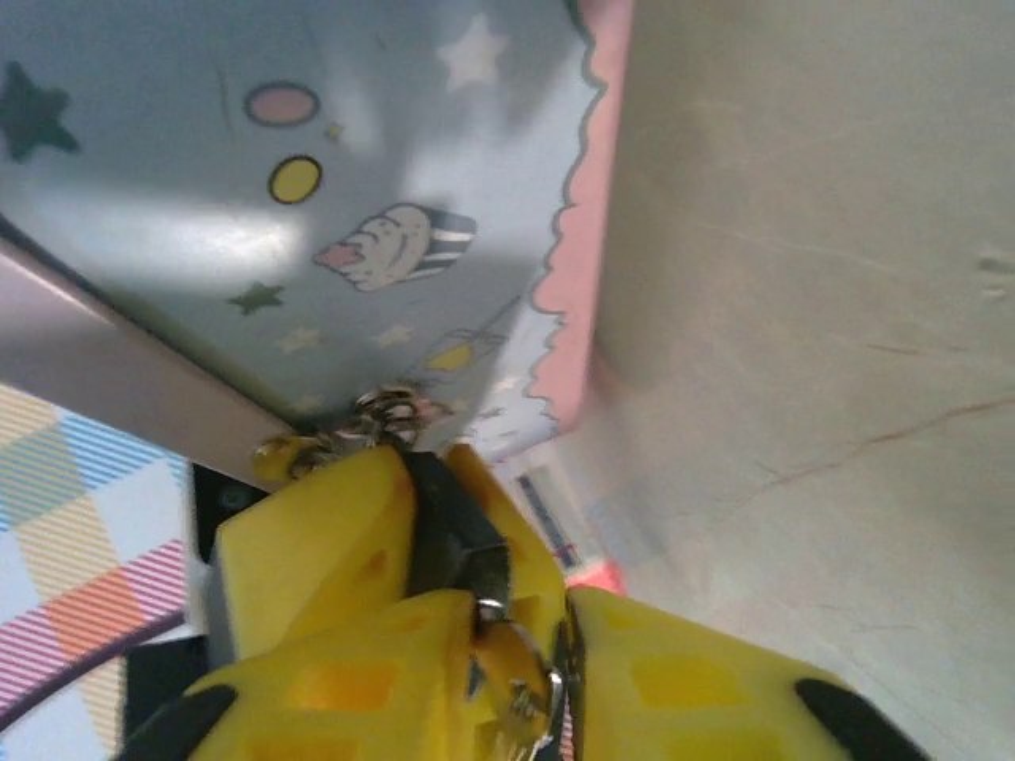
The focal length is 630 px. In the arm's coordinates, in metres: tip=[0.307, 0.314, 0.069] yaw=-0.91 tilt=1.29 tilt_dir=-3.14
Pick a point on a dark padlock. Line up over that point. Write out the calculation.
Dark padlock: at (441, 538)
Spot straight below the gripper: (815, 462)
Offset right in the picture ≈ -0.016 m
Offset up in the picture ≈ -0.003 m
Picture right, in the arm's axes = (cos(yaw), sin(yaw)) = (cos(-0.91), sin(-0.91)) = (0.614, -0.790)
Picture up, in the arm's axes = (-sin(yaw), cos(yaw)) = (0.790, 0.614)
Move = offset right * picture right + offset up * picture up = -0.016 * (0.614, -0.790) + (-0.003) * (0.790, 0.614) = (-0.012, 0.011) m
Target = tip + move = (0.307, 0.314) + (-0.012, 0.011) = (0.295, 0.325) m
Distance to move = sqrt((-0.012)^2 + 0.011^2) = 0.016 m
Lined up before moving (within 0.02 m)? 0.016 < 0.02, so yes
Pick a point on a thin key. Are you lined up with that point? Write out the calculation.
Thin key: at (511, 658)
Spot straight below the gripper: (815, 462)
Offset right in the picture ≈ 0.009 m (measured in the arm's xy plane; from this camera angle, the point appears left of the landing spot)
Offset up in the picture ≈ -0.027 m
Picture right, in the arm's axes = (cos(yaw), sin(yaw)) = (cos(-0.91), sin(-0.91)) = (0.614, -0.790)
Picture up, in the arm's axes = (-sin(yaw), cos(yaw)) = (0.790, 0.614)
Move = offset right * picture right + offset up * picture up = 0.009 * (0.614, -0.790) + (-0.027) * (0.790, 0.614) = (-0.016, -0.024) m
Target = tip + move = (0.307, 0.314) + (-0.016, -0.024) = (0.291, 0.290) m
Distance to move = sqrt((-0.016)^2 + (-0.024)^2) = 0.029 m
Lined up (within 0.02 m)? 0.029 >= 0.02, so no
